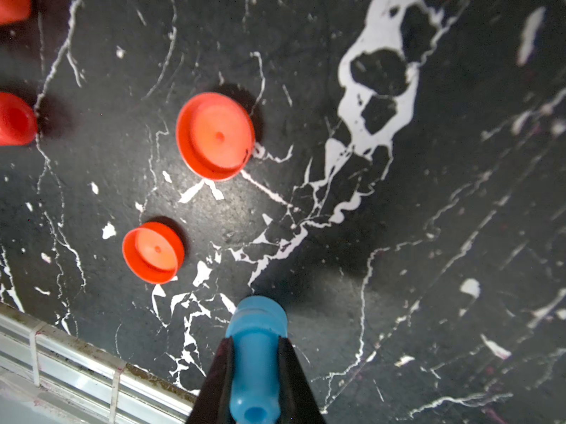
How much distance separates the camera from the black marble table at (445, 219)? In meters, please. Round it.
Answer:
0.09 m
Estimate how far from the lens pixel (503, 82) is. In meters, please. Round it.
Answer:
0.07 m
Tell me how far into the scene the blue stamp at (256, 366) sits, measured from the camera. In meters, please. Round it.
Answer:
0.08 m
